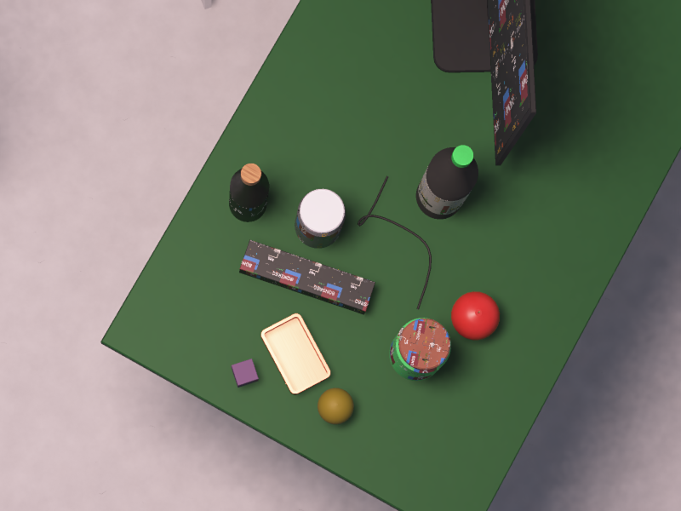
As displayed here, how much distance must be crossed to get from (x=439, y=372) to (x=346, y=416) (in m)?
0.173

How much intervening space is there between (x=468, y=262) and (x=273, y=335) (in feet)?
1.092

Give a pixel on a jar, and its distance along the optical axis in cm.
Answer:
(420,349), 302.2 cm

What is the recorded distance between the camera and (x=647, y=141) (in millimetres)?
3243

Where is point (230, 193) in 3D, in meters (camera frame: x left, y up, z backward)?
(0.169, 0.095, -3.070)

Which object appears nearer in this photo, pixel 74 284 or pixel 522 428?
pixel 522 428

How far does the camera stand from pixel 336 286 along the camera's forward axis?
123.22 inches

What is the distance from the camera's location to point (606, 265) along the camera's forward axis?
3204mm

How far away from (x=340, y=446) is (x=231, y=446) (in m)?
0.689

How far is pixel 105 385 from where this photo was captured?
378.5 centimetres

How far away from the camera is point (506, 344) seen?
317.1cm

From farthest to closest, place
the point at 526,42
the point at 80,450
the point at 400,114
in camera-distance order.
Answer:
the point at 80,450 → the point at 400,114 → the point at 526,42

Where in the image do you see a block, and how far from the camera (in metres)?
(244, 373), 3.103 metres

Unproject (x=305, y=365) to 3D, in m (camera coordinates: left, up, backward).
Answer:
(0.055, -0.173, -3.141)

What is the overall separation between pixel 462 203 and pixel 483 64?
24.6 cm

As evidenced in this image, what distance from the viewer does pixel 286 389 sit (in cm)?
313.6

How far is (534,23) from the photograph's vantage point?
3.253 meters

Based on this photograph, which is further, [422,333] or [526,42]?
[422,333]

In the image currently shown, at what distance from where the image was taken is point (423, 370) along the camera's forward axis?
302.6 centimetres
